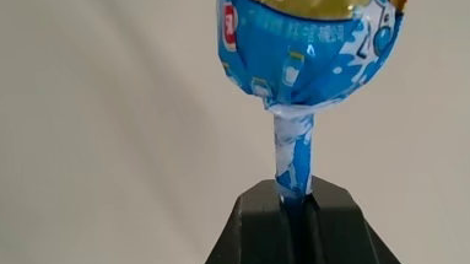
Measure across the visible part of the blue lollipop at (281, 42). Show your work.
Real size ≈ 2.7 cm
Edges: (217, 5), (357, 86)
Apparent size = √((357 - 217)² + (86 - 5)²) = 162 px
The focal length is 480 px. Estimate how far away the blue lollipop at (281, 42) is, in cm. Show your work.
Depth = focal length × real size / apparent size = 480 × 2.7 / 162 = 8.0 cm
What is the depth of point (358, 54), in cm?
7.7
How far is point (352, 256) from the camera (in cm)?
7.1
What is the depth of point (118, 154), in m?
0.16
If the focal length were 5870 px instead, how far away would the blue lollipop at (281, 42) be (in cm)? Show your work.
Depth = focal length × real size / apparent size = 5870 × 2.7 / 162 = 97.8 cm
